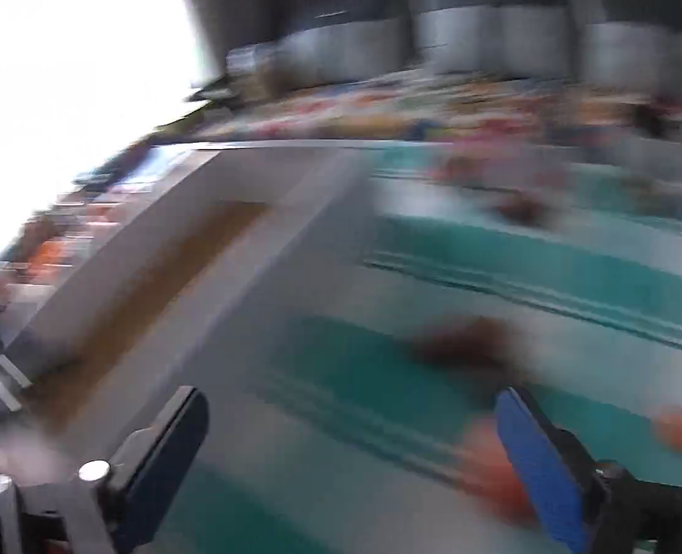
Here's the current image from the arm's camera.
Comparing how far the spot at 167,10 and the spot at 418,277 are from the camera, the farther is the spot at 167,10.
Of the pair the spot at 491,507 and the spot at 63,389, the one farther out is the spot at 63,389.
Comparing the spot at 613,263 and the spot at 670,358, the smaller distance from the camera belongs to the spot at 670,358.
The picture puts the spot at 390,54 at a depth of 121 cm.
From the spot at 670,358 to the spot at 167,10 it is 201 cm.
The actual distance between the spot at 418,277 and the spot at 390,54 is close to 117 cm.
